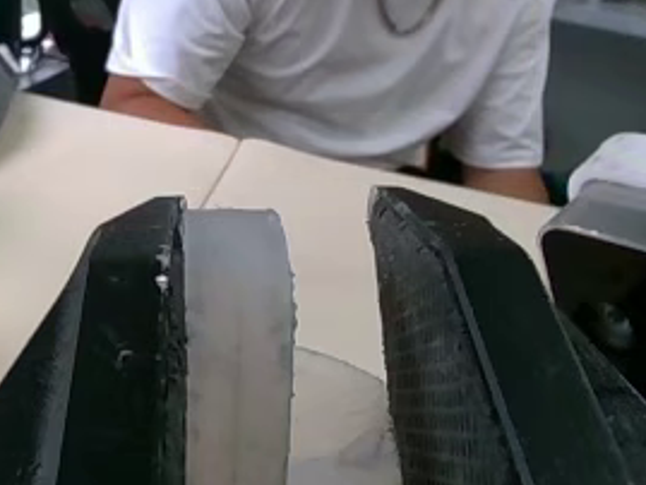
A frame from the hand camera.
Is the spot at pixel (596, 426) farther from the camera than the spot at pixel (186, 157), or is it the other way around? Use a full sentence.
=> Between the spot at pixel (596, 426) and the spot at pixel (186, 157), the one lying at greater depth is the spot at pixel (186, 157).
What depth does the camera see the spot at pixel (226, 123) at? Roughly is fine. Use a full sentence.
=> In this image, the depth of the spot at pixel (226, 123) is roughly 995mm.
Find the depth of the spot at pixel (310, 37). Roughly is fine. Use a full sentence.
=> By my estimate, the spot at pixel (310, 37) is 952mm from the camera.
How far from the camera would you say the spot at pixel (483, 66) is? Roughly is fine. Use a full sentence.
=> From the lens, the spot at pixel (483, 66) is about 1040mm away.
